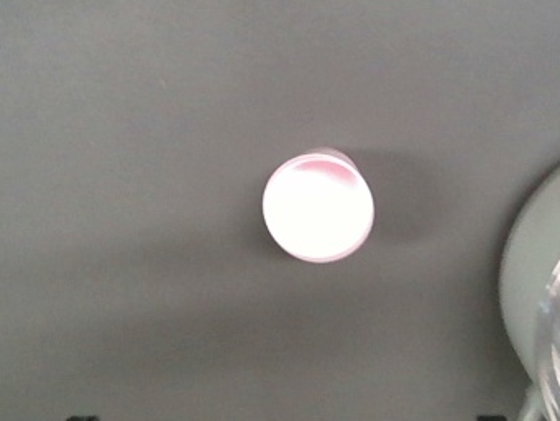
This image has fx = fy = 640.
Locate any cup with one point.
(317, 209)

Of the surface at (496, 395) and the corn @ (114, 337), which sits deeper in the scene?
Not in this picture

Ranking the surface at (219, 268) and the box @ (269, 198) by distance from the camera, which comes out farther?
Not in view

